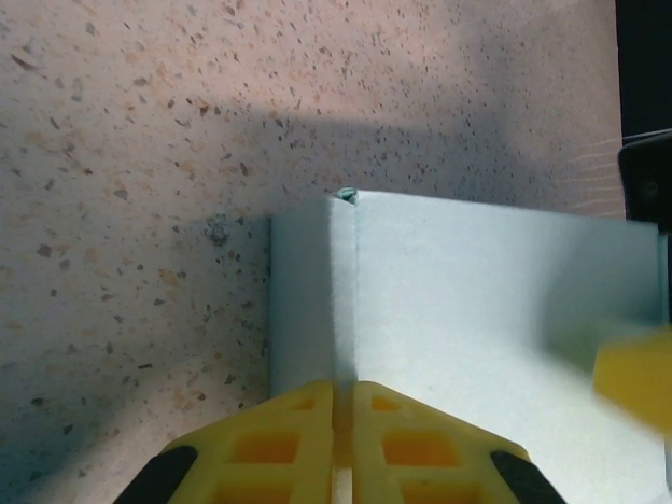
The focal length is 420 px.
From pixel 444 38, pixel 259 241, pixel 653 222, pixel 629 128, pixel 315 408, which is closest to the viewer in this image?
pixel 315 408

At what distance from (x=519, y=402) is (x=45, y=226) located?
0.128 metres

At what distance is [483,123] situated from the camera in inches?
9.49

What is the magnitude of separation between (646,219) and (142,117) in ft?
0.677

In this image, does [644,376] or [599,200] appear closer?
[644,376]

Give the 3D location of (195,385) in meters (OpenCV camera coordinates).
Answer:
(-0.036, 0.034, 0.107)

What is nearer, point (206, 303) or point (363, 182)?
point (206, 303)

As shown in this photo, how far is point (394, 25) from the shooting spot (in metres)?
0.179

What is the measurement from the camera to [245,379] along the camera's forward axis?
0.118 m

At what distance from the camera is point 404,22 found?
0.185 meters

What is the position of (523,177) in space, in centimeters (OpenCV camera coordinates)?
(13.0, -5.2, 28.8)

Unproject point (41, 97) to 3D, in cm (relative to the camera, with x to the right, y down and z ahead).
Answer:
(-6.0, -3.2, 8.5)

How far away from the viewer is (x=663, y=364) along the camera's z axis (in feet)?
0.333

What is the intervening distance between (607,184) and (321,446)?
21.98 inches

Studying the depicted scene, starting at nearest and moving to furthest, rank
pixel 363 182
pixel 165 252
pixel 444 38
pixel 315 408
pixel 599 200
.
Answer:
pixel 315 408 → pixel 165 252 → pixel 363 182 → pixel 444 38 → pixel 599 200

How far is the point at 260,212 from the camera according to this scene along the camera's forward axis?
0.124m

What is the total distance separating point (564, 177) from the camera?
0.362 m

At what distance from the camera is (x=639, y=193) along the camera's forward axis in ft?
0.613

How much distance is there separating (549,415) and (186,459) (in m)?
0.113

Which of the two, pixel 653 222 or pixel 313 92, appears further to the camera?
pixel 653 222

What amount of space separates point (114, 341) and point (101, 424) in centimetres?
1.8

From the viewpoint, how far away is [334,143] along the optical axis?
148 mm
